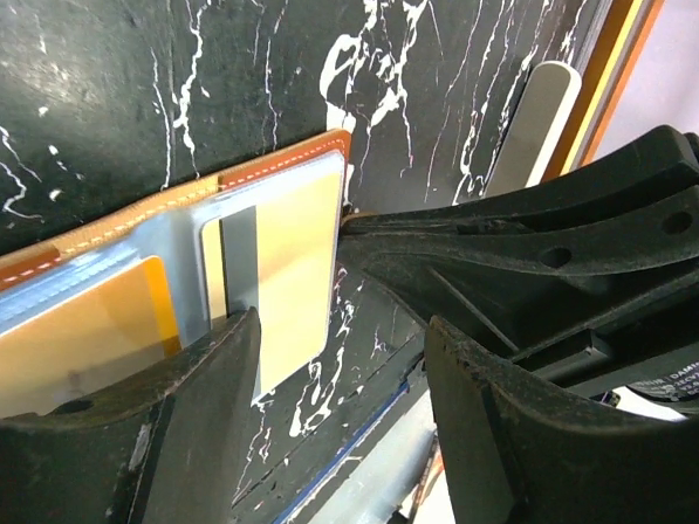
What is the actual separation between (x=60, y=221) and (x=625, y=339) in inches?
6.68

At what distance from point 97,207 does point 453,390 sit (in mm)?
91

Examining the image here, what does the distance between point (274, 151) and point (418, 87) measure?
0.085 metres

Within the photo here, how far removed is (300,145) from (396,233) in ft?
0.174

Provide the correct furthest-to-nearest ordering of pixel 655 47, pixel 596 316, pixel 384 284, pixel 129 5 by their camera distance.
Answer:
pixel 655 47, pixel 384 284, pixel 596 316, pixel 129 5

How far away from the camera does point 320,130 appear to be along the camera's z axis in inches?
6.01

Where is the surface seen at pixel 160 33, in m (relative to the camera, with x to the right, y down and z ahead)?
(-0.039, -0.048, 0.095)

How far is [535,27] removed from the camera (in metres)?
0.277

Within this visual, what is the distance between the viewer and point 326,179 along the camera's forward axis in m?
0.151

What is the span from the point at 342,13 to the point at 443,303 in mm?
107

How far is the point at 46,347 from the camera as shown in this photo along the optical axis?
92 mm

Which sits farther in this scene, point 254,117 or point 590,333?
point 590,333

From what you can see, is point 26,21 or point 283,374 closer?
point 26,21

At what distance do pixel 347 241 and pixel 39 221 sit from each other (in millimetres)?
105

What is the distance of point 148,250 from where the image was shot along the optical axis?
4.13 inches

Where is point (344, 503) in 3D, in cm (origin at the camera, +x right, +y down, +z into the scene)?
(-0.4, 22.7, 42.7)

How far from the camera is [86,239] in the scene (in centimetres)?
9.5

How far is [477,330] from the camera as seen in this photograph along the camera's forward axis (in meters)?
0.178

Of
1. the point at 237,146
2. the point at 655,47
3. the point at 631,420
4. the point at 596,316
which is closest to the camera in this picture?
the point at 631,420

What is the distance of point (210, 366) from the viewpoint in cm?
9.8

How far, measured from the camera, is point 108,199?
10.2 cm

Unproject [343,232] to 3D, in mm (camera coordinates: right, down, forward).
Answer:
(-2, -12, 184)
